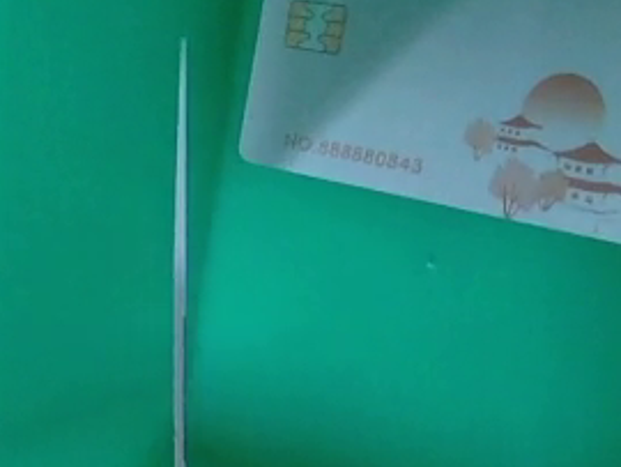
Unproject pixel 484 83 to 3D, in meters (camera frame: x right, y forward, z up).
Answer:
(0.029, 0.161, 0.025)

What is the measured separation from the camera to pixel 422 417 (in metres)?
0.183

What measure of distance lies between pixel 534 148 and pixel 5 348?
0.093 meters

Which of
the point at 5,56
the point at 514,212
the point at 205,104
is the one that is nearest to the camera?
the point at 5,56

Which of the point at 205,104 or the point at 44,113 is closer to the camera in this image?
the point at 44,113

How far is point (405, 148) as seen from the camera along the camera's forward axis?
0.546 feet

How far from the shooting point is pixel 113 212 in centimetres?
16.1

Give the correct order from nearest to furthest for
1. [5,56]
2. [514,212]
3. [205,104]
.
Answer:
[5,56] → [514,212] → [205,104]

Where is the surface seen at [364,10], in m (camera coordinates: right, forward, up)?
(0.009, 0.167, 0.039)

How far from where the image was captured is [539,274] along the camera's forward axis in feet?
0.561

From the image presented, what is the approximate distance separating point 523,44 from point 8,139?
8.5 centimetres

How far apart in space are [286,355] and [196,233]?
0.105 feet

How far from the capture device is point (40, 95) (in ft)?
0.448

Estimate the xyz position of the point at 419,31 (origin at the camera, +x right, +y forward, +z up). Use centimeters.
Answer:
(1.8, 16.4, 3.5)

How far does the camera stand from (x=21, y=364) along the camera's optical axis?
0.145m

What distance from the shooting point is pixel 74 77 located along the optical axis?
0.144 m

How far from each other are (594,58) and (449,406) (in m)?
0.069

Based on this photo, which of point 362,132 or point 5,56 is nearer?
point 5,56

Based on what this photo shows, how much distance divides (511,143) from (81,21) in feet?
0.243

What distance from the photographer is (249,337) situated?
0.641 feet

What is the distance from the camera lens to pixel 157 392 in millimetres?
190
